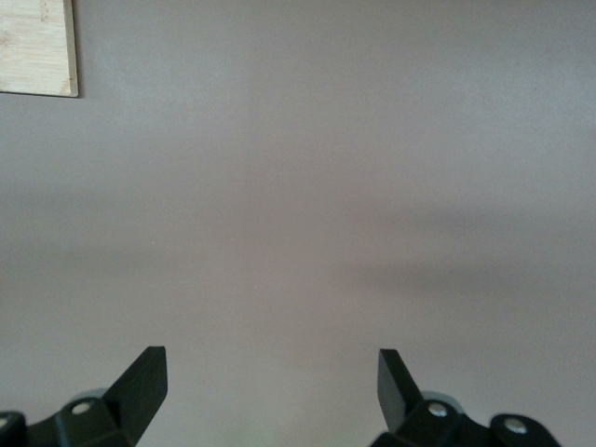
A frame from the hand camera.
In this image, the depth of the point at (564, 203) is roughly 514 mm.
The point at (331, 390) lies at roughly 598 mm from the camera.
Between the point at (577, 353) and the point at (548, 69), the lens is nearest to the point at (548, 69).
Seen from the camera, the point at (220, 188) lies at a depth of 522 mm.
